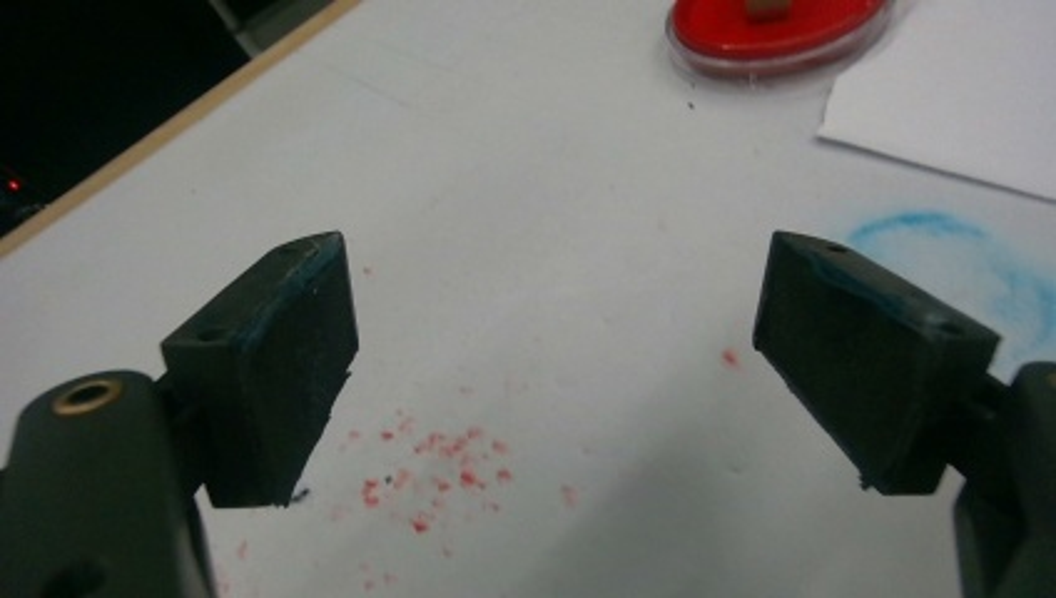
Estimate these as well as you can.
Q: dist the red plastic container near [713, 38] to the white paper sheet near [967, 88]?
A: About 0.081 metres
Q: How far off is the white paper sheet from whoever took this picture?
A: About 0.166 metres
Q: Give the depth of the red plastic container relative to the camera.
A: About 0.199 metres
